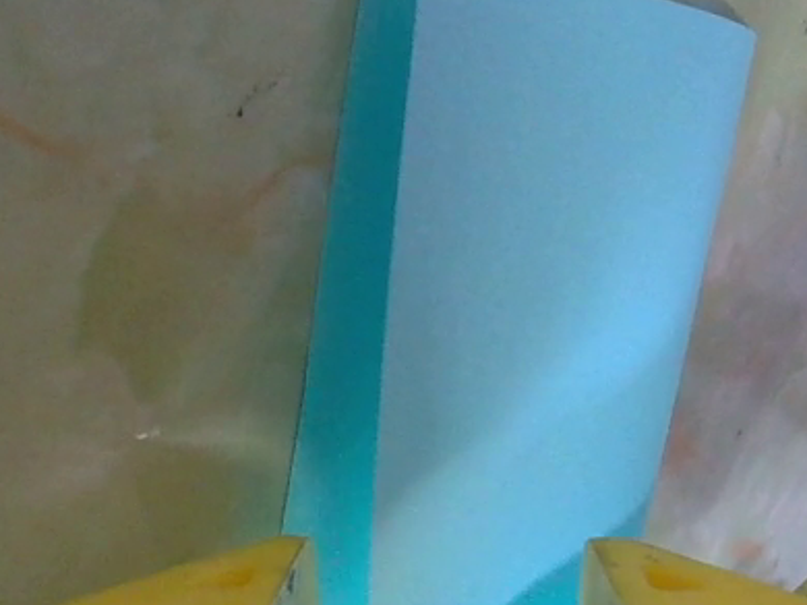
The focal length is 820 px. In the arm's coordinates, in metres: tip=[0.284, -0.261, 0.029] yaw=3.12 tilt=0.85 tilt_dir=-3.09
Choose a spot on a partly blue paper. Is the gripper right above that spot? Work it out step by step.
Partly blue paper: at (570, 100)
Spot straight below the gripper: (382, 483)
Gap right in the image ≈ 0.038 m
Gap up in the image ≈ 0.041 m
Image right, in the arm's axes = (cos(yaw), sin(yaw)) = (cos(3.12), sin(3.12)) = (-1.000, 0.022)
Image up, in the arm's axes = (-sin(yaw), cos(yaw)) = (-0.022, -1.000)
Move = gap right * image right + gap up * image up = 0.038 * (-1.000, 0.022) + 0.041 * (-0.022, -1.000) = (-0.039, -0.040) m
Target = tip + move = (0.284, -0.261) + (-0.039, -0.040) = (0.245, -0.301) m
Distance to move = sqrt((-0.039)^2 + (-0.040)^2) = 0.056 m
Lined up (within 0.02 m)? 0.056 >= 0.02, so no
